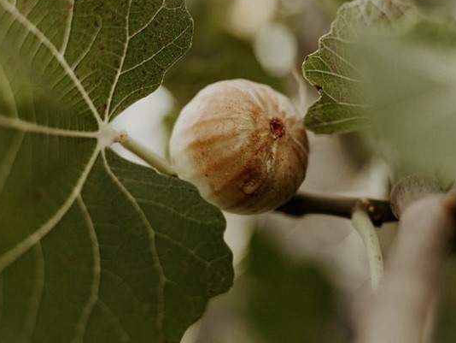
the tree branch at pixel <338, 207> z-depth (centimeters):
35
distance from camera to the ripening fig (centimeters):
33
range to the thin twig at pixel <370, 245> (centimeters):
31
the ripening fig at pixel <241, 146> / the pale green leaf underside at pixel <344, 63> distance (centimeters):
4
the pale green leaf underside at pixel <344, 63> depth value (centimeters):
32
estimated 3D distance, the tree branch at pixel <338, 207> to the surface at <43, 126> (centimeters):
10
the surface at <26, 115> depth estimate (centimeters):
30
